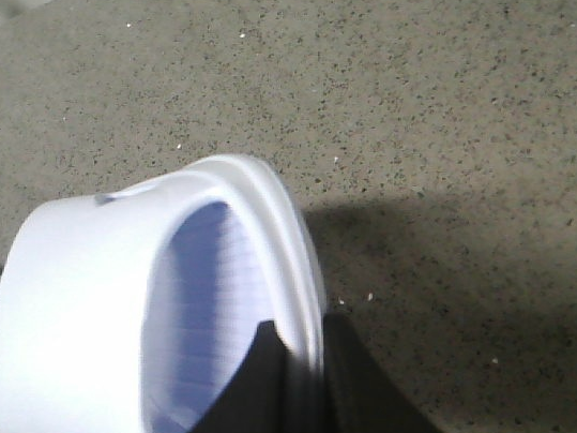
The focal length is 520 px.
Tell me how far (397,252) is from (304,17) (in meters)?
0.20

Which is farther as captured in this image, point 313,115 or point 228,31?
point 228,31

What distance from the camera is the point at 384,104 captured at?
307 mm

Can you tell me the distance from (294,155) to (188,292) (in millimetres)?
182

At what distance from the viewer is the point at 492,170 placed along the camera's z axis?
0.26 meters

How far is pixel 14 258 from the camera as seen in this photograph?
0.548 ft

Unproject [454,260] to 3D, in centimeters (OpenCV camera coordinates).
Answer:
(8.0, 2.1, 25.0)

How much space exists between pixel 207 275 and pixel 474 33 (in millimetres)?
226

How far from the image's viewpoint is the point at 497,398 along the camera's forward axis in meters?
0.22

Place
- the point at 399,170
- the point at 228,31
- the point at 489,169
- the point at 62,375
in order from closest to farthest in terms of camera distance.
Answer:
the point at 62,375 → the point at 489,169 → the point at 399,170 → the point at 228,31

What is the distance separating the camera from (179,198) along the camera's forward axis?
144 mm

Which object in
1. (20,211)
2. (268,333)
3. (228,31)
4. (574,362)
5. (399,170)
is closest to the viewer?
(268,333)

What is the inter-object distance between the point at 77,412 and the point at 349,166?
20.2 cm

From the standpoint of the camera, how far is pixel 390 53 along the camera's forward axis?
320mm

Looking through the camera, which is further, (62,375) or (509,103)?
(509,103)

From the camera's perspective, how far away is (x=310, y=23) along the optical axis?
365 mm

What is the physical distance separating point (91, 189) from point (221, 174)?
0.30 m

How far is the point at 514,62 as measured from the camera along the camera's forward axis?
0.28 m

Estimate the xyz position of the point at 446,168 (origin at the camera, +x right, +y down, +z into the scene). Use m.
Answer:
(0.083, -0.025, 0.271)

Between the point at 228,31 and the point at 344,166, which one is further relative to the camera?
the point at 228,31

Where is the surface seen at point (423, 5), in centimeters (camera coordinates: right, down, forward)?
(8.3, -13.0, 32.3)

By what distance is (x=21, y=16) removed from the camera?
0.59 m

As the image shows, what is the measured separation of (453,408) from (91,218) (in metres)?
0.17
